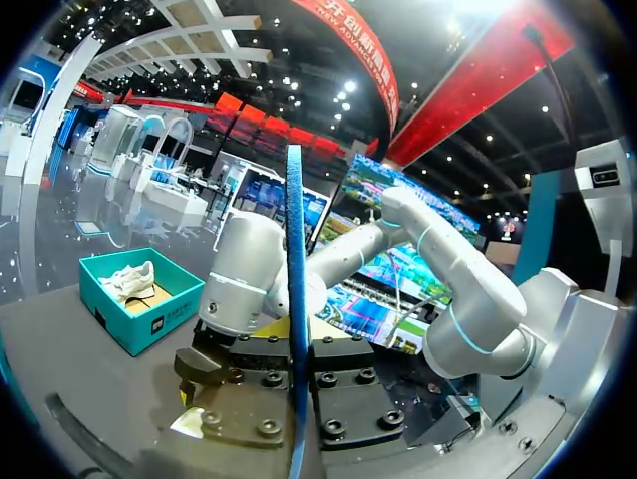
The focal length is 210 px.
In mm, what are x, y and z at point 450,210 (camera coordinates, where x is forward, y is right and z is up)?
(2150, 1570, 342)

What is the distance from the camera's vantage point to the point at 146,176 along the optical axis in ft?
12.817

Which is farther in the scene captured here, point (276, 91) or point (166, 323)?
point (276, 91)

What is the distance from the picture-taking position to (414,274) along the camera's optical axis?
2.229 m

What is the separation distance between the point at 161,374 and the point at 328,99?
645.2 cm

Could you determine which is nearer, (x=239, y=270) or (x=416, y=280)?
(x=239, y=270)

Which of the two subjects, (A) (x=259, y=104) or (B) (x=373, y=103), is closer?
(B) (x=373, y=103)

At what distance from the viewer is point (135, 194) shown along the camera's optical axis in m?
3.797

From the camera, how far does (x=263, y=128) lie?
6.299m

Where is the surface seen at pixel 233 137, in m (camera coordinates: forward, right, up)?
(6.176, -2.853, 3.467)

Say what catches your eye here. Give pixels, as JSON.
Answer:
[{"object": "insole", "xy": [295, 301]}]

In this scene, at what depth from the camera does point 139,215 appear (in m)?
2.953

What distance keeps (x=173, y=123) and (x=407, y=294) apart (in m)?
6.269

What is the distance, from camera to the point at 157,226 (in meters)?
3.039

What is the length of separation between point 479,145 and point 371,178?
4.408 m

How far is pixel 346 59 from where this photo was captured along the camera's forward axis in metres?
3.454

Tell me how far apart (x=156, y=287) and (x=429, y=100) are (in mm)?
5174

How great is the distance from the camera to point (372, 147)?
596.6 cm
